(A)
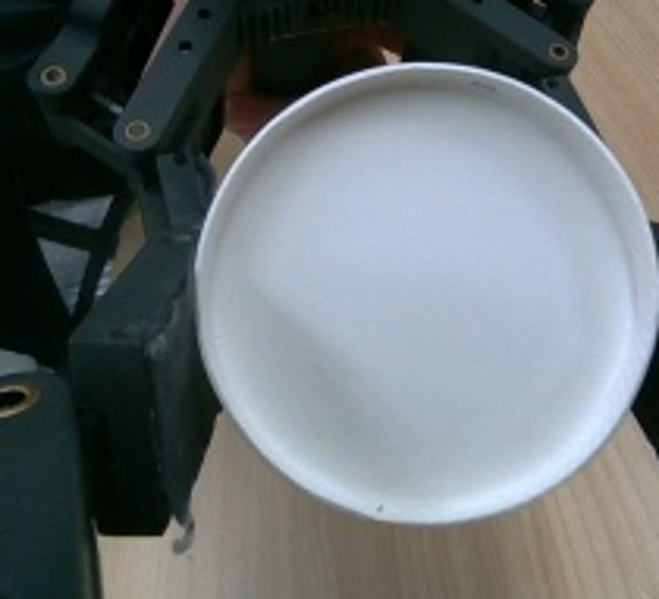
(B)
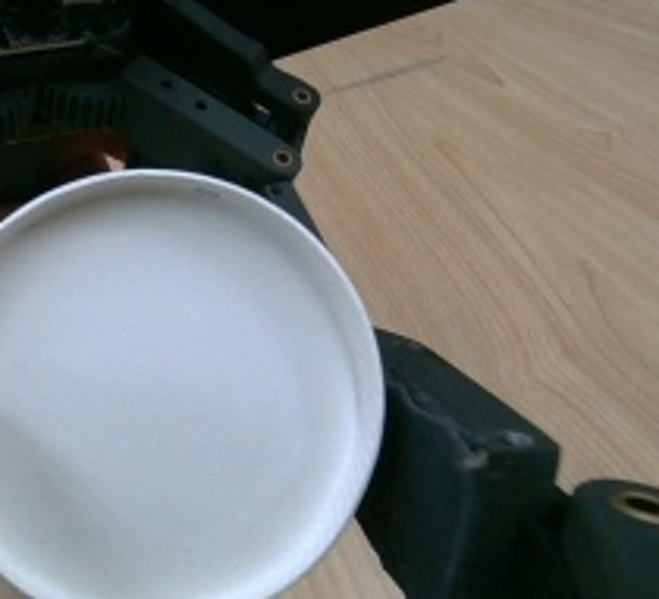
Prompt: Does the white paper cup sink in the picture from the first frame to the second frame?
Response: Yes.

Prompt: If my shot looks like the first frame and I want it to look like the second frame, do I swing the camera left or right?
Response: Right.

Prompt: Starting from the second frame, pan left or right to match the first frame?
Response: Left.

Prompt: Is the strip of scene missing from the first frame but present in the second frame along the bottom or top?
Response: Top.

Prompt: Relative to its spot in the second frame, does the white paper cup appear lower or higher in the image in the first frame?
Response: Higher.

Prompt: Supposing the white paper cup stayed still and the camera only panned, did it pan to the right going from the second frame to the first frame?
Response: No.

